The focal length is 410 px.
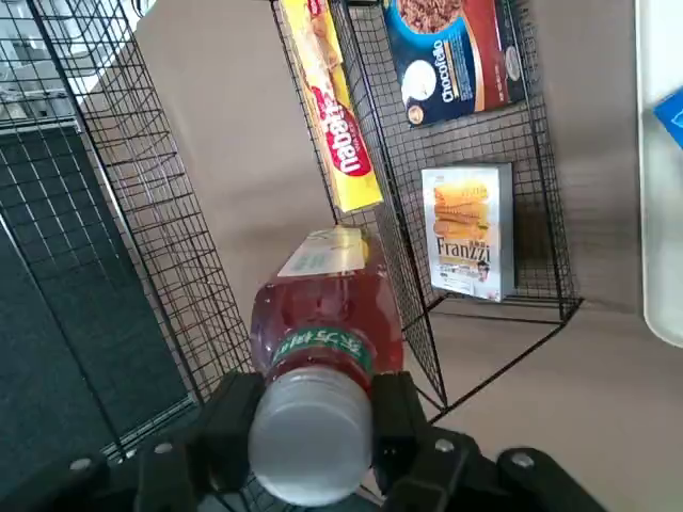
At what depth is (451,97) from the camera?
42.8 cm

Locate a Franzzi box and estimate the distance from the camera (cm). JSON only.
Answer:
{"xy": [469, 229], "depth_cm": 48.3}

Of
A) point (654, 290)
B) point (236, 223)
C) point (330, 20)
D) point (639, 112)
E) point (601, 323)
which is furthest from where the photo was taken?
point (236, 223)

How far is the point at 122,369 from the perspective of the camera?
5.439 ft

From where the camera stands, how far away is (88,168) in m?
1.54

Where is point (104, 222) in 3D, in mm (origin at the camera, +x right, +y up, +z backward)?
(-931, 147, -1585)

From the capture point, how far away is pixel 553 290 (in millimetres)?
491

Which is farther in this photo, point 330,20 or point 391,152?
point 391,152

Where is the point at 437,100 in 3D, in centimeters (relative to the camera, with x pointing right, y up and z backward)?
(9.9, 17.1, -44.0)

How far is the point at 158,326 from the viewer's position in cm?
174.3

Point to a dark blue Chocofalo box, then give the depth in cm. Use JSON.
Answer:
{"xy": [450, 56], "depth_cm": 41.0}

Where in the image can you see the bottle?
(326, 310)

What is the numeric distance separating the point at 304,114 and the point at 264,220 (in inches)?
10.49

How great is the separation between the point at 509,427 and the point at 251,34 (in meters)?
0.75

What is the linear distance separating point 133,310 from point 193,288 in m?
0.57

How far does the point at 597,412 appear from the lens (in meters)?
0.51

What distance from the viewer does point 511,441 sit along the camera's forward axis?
619 millimetres

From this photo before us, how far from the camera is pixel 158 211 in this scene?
1.25m

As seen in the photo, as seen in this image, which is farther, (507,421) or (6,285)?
(6,285)

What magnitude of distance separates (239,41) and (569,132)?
1.845 feet
